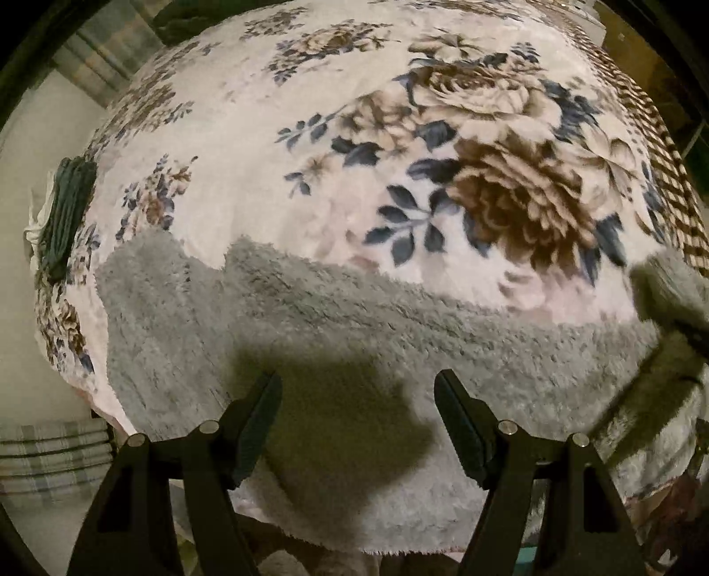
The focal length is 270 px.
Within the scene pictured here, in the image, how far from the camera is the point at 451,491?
0.18 m

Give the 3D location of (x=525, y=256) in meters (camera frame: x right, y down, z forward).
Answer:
(0.139, -0.034, 0.188)

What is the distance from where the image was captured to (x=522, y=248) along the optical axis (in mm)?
190

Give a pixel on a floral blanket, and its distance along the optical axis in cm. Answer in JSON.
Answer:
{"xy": [399, 132], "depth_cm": 22.9}

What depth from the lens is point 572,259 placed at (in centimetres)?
17.5

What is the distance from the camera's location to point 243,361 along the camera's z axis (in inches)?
8.88

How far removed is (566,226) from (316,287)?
0.756 ft

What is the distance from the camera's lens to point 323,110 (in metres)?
0.26

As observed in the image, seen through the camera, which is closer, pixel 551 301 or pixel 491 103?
pixel 551 301

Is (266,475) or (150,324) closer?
(266,475)

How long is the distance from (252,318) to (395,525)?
23.6 centimetres

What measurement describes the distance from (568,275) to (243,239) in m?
0.30

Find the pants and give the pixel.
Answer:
(665, 283)

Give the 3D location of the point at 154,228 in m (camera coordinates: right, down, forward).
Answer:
(-0.271, -0.094, 0.279)

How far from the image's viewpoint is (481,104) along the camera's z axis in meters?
0.22

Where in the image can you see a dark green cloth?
(66,212)

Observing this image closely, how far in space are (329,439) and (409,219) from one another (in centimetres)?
19.4

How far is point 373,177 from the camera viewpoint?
226 mm

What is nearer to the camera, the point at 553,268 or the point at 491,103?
the point at 553,268

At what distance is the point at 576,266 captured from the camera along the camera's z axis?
174 mm

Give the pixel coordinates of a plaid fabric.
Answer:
[48, 456]
